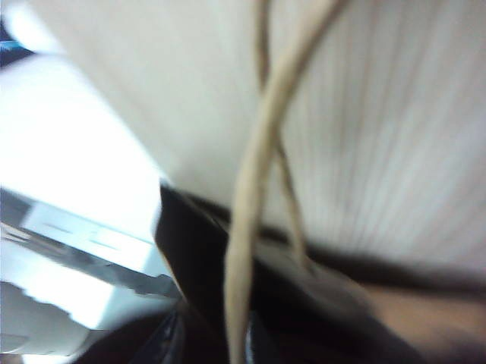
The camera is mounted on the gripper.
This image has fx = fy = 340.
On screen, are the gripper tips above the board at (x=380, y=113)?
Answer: No.
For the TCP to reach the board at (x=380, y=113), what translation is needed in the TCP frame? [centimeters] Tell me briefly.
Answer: 3 cm right, 6 cm up and 0 cm forward to reach the board at (x=380, y=113).
